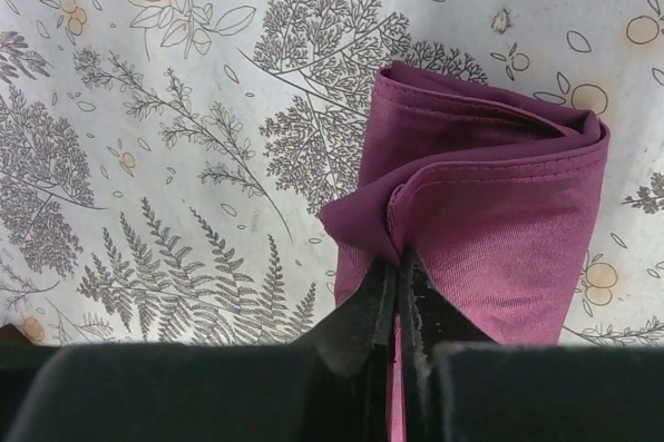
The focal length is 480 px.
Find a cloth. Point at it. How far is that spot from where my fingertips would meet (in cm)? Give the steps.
Where the fingertips would meet: pixel (398, 262), depth ≈ 14.9 cm
Cloth: pixel (484, 160), depth ≈ 13.7 cm
Ahead = object depth − fingertip depth = 13.7 − 14.9 = -1.2 cm
Right of the fingertips ≈ 2.4 cm
Down from the fingertips ≈ -3.0 cm
Straight-line distance = √(ahead² + right² + down²) = √((-1.2)² + 2.4² + (-3.0)²) = 4.0 cm
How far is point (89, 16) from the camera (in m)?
0.208
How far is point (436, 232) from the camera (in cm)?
14.3
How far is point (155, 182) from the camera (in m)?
0.224
